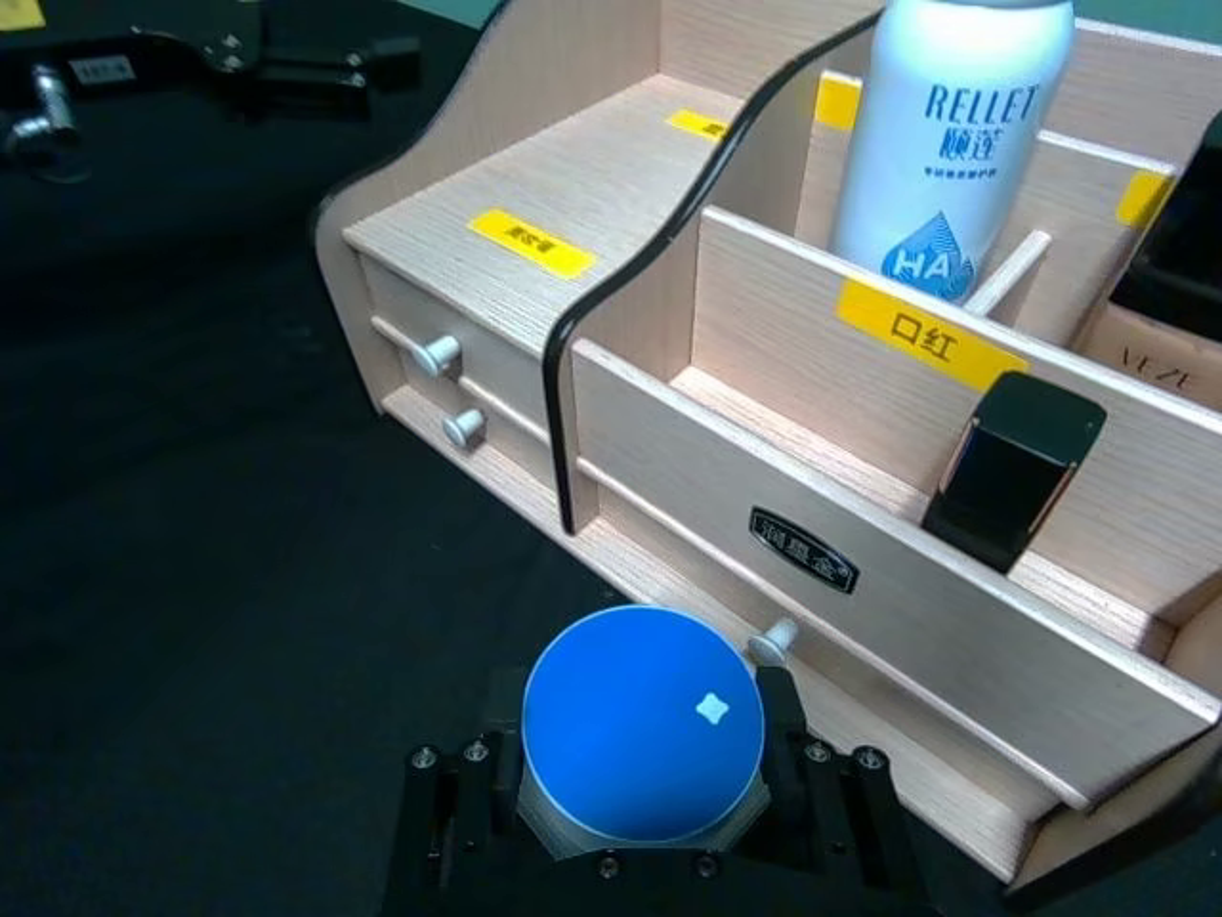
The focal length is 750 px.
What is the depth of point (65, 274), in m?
0.399
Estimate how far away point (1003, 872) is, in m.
0.192
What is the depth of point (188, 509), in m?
0.288
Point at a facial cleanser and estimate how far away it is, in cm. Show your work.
Location: (955, 134)
Edges: (862, 94), (1028, 158)
Apparent size = sqrt((1028 - 862)^2 + (158 - 94)^2) = 178 px
Actual size: about 4.3 cm
Distance = focal length * actual size / apparent size = 750 * 4.3 / 178 = 18.1 cm
